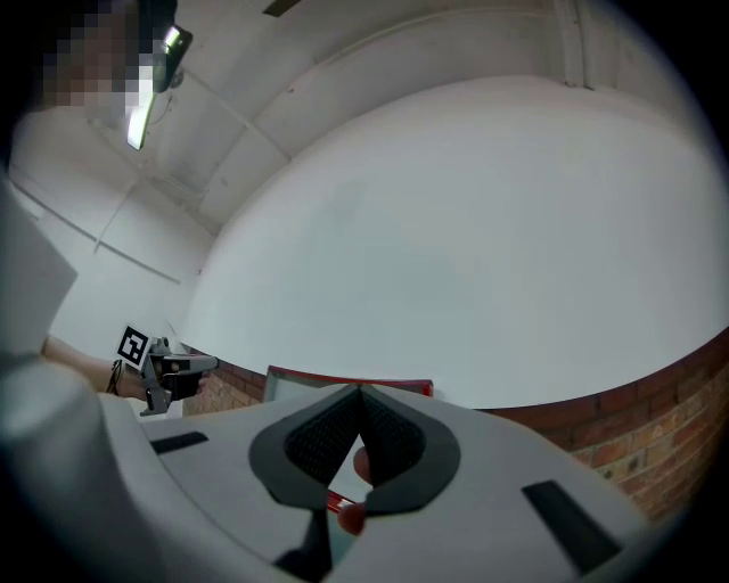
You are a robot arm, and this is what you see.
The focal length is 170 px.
The offset in depth of pixel (314, 352) relative to pixel (460, 345) is 12.2 cm.
The z-distance from the camera to pixel (483, 152) is 30.1 cm.
The vector from pixel (219, 353) to pixel (434, 333) has a length of 84.6 cm.
Relative to the camera, pixel (434, 333) sits at a depth of 24.0 cm.
Pixel (481, 276) lies at roughly 23.2 cm from the camera.
Ranking pixel (494, 278) and pixel (219, 353) by depth, the farther comes out as pixel (219, 353).
From pixel (481, 276) to pixel (460, 345) it is 10.9 cm.
Between pixel (483, 152) and pixel (494, 278), the distance is 35.0 cm.
